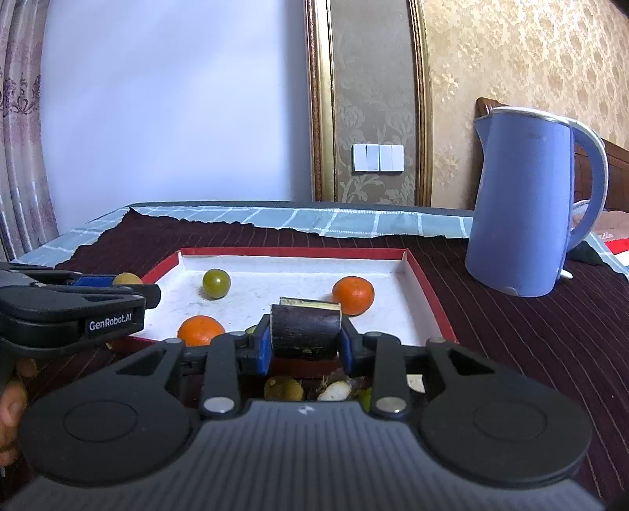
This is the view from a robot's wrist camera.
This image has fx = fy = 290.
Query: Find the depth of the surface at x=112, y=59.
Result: 32.2 in
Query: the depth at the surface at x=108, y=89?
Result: 34.1 in
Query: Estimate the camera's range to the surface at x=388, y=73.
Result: 31.6 in
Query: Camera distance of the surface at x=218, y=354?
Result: 3.2 in
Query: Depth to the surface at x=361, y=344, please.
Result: 3.9 in
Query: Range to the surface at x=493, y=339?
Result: 9.1 in
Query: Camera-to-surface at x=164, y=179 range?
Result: 39.9 in
